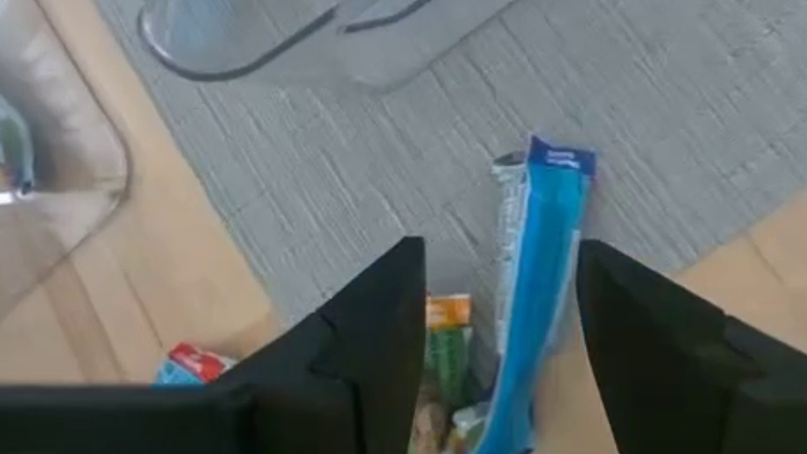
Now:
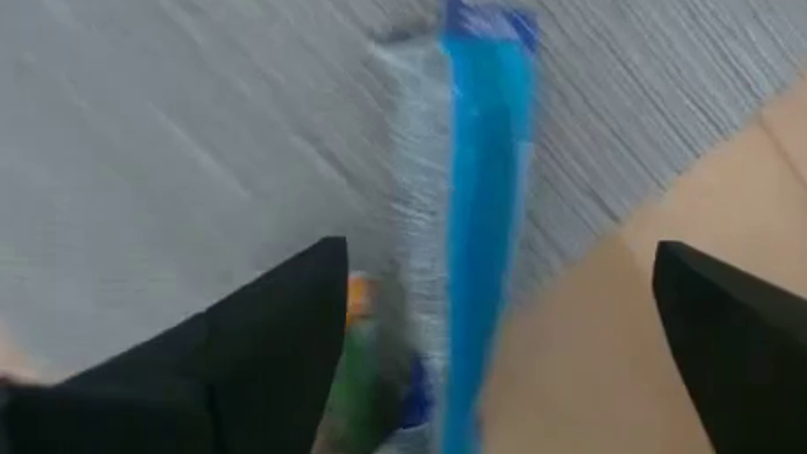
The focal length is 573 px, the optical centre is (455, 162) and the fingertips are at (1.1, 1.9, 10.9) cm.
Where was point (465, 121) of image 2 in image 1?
[533, 209]
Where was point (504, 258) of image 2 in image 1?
[555, 298]
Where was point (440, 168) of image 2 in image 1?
[517, 234]
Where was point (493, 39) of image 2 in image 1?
[558, 164]
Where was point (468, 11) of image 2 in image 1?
[547, 147]
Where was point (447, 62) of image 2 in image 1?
[527, 174]
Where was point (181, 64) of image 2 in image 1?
[392, 166]
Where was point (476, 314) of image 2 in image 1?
[535, 328]
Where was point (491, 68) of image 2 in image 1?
[555, 180]
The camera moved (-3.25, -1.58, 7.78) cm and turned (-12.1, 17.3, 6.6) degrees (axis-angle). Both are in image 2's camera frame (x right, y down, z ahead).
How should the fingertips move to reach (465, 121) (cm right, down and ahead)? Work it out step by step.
In image 1: (533, 209)
Lens distortion: small
Without the rotation = (533, 209) rotated by (12.1, -17.3, -6.6) degrees = (356, 87)
Parallax in x = 356 - 465 = -109 px
Pixels from centre = 356 - 455 = -99 px
Depth = (focal length * move right - pixels from centre * move ahead) / parallax = (573 * (-3.25) - (-99) * 7.78) / (-109) = (-1862.25 - (-770.22)) / (-109) = -1092.03 / (-109) = 10.0 cm
Right of the camera = (x - centre x) * depth / focal length = (465 - 455) * 10.0 / 573 = 0.2 cm
Down from the camera = (y - centre y) * depth / focal length = (121 - 162) * 10.0 / 573 = -0.7 cm
From the fingertips = (right, down, depth) - fingertips = (0.2, -0.7, 10.0) - (1.1, 1.9, 10.9) = (-0.9, -2.6, -0.9) cm
If I closed now, would that point be between the fingertips? no
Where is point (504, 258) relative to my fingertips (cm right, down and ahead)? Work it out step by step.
In image 1: (555, 298)
Lens distortion: small
Without the rotation = (555, 298) rotated by (12.1, -17.3, -6.6) degrees = (388, 171)
Parallax in x = 388 - 504 = -116 px
Pixels from centre = 388 - 455 = -67 px
Depth = (focal length * move right - pixels from centre * move ahead) / parallax = (573 * (-3.25) - (-67) * 7.78) / (-116) = (-1862.25 - (-521.26)) / (-116) = -1340.99 / (-116) = 11.6 cm
Right of the camera = (x - centre x) * depth / focal length = (504 - 455) * 11.6 / 573 = 1.0 cm
Down from the camera = (y - centre y) * depth / focal length = (258 - 162) * 11.6 / 573 = 1.9 cm
From the fingertips = (right, down, depth) - fingertips = (1.0, 1.9, 11.6) - (1.1, 1.9, 10.9) = (-0.1, 0.0, 0.7) cm
If I closed now, would that point be between the fingertips? maybe
